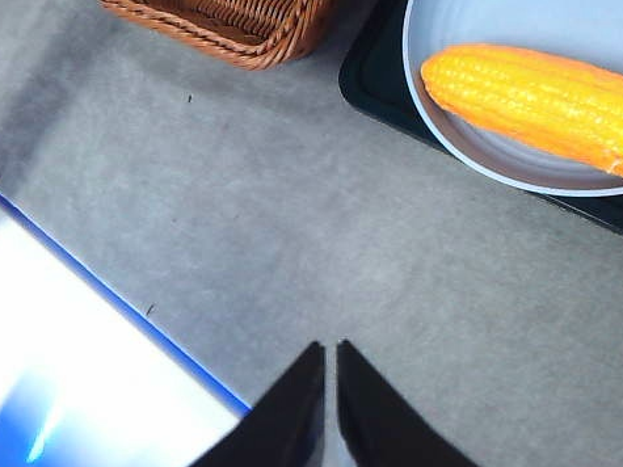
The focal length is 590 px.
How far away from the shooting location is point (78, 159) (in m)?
0.48

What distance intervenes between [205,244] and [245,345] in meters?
0.08

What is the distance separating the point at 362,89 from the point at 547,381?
19.9 centimetres

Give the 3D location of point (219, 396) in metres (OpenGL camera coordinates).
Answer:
(-0.057, -0.102, -0.375)

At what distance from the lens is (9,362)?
0.47 metres

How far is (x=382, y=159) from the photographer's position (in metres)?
0.36

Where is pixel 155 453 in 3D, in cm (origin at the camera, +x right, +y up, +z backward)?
(-10.0, -14.1, -38.8)

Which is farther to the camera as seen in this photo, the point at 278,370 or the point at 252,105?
the point at 252,105

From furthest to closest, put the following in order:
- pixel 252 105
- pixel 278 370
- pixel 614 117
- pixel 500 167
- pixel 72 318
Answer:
1. pixel 72 318
2. pixel 252 105
3. pixel 278 370
4. pixel 500 167
5. pixel 614 117

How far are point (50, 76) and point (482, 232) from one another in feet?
1.32

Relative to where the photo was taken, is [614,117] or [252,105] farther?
[252,105]

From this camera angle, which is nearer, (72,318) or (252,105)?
(252,105)

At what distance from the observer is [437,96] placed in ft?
1.04

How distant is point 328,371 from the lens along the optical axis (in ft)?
1.08

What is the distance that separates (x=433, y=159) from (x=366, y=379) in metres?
0.26

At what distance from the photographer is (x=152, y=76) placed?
465mm

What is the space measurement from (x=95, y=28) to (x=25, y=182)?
0.14 m

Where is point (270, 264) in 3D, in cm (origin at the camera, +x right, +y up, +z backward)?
(-2.6, -2.0, -38.0)

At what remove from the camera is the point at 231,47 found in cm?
35.0

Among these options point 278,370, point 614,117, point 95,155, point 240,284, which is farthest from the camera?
point 95,155

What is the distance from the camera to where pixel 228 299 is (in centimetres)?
38.9

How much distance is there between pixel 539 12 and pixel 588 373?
0.644 ft

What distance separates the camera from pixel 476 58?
30.0cm
